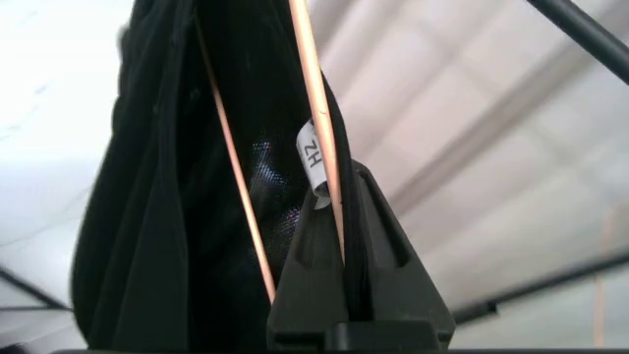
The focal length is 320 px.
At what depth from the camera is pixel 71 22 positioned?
4.610ft

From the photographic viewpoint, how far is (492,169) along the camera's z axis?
0.86 m

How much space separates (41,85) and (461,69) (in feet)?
4.77

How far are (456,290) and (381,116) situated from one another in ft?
2.07

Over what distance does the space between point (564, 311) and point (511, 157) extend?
45.1cm

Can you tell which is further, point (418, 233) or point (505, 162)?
point (418, 233)

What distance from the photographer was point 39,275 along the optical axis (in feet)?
2.88

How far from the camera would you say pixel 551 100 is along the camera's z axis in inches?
27.64

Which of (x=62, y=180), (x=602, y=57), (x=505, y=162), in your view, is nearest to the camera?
(x=602, y=57)

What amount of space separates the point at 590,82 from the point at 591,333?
65.8 cm

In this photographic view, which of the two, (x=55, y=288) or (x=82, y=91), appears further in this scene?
(x=82, y=91)

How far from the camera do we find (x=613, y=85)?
2.022ft

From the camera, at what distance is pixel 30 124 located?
3.555 feet

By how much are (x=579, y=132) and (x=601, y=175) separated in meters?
0.11

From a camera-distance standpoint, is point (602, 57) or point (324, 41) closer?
point (602, 57)

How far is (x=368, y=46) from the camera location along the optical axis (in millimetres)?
955

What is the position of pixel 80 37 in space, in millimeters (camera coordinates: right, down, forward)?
(-1023, -614, 1381)

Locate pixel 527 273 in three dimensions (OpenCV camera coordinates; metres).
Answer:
(0.612, 0.275, 0.886)

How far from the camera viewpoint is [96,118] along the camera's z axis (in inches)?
47.47

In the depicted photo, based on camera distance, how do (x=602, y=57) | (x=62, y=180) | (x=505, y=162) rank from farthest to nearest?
(x=62, y=180) > (x=505, y=162) > (x=602, y=57)

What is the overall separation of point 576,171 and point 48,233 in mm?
1430

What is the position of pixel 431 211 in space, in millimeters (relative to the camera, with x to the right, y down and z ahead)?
(388, 113, 1021)

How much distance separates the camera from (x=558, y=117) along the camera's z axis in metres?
0.70
